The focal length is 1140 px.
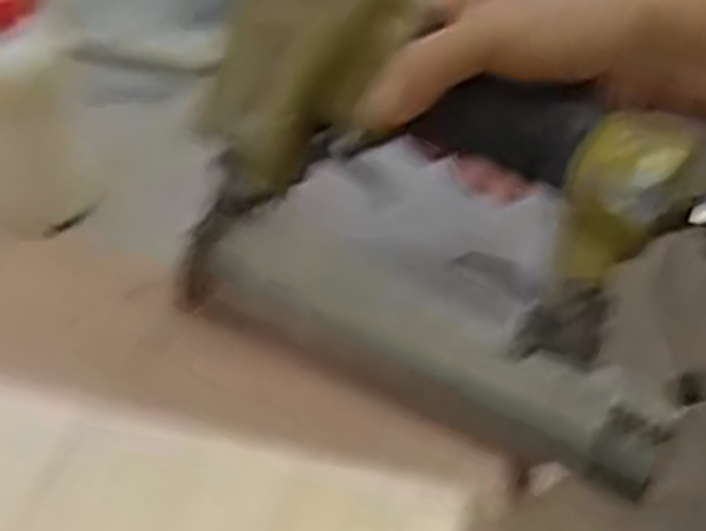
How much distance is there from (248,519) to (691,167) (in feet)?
0.67

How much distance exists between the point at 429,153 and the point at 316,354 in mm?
95

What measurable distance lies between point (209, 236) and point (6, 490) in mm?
138

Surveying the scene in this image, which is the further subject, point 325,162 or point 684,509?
point 684,509

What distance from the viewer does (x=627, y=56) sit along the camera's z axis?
42.1 cm

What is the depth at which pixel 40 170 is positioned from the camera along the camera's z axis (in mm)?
523

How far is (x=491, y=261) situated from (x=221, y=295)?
11.7cm

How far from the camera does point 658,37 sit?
416 mm

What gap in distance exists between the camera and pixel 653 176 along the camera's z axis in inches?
16.13

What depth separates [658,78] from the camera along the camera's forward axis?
0.42 metres

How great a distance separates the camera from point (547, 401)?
431 millimetres

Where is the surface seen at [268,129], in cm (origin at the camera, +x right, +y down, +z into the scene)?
(-3.4, -5.4, 45.8)

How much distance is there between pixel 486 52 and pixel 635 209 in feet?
0.27

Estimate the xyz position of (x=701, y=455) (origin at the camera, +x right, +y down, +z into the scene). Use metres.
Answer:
(0.371, 0.202, 1.199)

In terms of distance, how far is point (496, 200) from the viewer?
446 mm

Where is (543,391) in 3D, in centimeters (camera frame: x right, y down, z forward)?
(7.3, 4.8, 43.2)

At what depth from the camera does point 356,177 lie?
0.47m

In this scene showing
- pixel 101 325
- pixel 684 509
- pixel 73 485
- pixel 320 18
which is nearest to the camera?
pixel 73 485

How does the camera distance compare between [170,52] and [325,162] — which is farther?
[170,52]

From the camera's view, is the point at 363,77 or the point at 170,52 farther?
the point at 170,52

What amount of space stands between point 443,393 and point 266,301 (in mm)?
86

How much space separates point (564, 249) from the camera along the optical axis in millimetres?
434

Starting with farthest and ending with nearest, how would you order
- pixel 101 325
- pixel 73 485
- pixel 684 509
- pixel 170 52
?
pixel 684 509 > pixel 170 52 > pixel 101 325 > pixel 73 485
